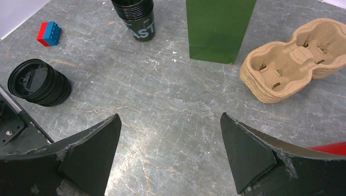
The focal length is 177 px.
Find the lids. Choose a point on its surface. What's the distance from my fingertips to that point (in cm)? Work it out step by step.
Where the fingertips would meet: at (170, 118), depth ≈ 15.0 cm
Lids: at (38, 83), depth ≈ 38.1 cm
Ahead = object depth - fingertip depth = 38.1 - 15.0 = 23.1 cm
Right of the fingertips ≈ -29.0 cm
Down from the fingertips ≈ -4.9 cm
Total distance = √(ahead² + right² + down²) = √(23.1² + (-29.0)² + (-4.9)²) = 37.4 cm
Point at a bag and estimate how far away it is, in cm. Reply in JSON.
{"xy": [218, 28], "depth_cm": 33.1}
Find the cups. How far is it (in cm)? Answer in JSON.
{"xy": [136, 18], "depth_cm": 38.7}
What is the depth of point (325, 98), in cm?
37.2
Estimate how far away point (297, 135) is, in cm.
35.1
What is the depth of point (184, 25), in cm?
49.2
